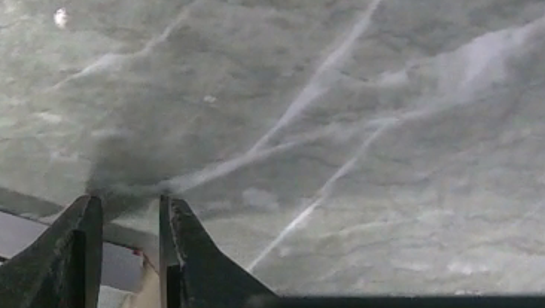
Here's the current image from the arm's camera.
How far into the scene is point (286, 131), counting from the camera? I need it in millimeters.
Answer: Approximately 143 mm
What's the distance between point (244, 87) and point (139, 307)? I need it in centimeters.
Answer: Approximately 6.9 cm
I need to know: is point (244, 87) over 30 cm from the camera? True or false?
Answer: False
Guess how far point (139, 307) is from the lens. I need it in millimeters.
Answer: Approximately 167 mm
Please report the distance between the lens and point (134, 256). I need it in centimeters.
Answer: Approximately 15.5 cm
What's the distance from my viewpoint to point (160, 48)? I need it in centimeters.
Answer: Approximately 12.6 cm
